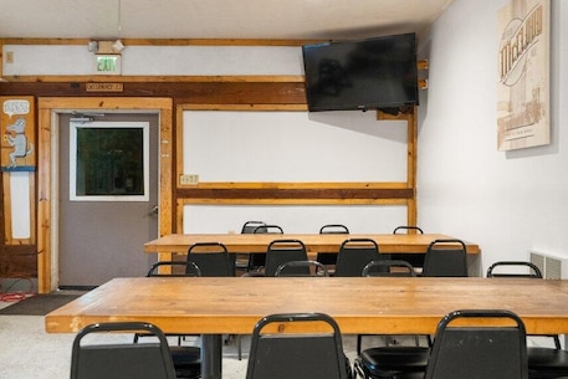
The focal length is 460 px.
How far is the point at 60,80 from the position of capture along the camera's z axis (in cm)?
534

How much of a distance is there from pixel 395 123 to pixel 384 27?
1.07m

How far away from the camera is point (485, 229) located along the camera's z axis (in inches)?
139

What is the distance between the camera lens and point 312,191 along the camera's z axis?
5.37 m

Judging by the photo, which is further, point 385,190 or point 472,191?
point 385,190

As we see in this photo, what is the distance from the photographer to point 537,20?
2.78 m

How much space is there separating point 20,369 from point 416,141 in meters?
4.40

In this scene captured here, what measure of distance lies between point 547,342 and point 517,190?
3.16 ft

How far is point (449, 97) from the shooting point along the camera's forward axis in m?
4.31

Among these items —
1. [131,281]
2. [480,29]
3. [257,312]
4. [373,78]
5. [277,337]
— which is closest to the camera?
[277,337]

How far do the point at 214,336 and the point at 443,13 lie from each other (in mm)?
3994

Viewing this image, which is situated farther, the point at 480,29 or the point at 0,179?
the point at 0,179

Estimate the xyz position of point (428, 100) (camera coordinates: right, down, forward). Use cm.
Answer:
(154, -96, 494)

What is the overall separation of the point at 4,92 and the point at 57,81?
0.65 meters

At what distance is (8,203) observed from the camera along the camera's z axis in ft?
17.5

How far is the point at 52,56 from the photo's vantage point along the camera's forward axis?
5339 millimetres

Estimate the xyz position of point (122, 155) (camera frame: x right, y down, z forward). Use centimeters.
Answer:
(-198, -41, 557)

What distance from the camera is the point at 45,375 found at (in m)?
3.04

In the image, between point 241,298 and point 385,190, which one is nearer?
point 241,298

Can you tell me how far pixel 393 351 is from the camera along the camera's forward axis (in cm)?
227

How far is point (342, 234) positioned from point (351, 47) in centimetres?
200

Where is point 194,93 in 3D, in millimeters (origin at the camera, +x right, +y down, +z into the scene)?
(-1049, -1119, 5345)

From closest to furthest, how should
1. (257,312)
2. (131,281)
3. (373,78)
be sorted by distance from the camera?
(257,312) < (131,281) < (373,78)
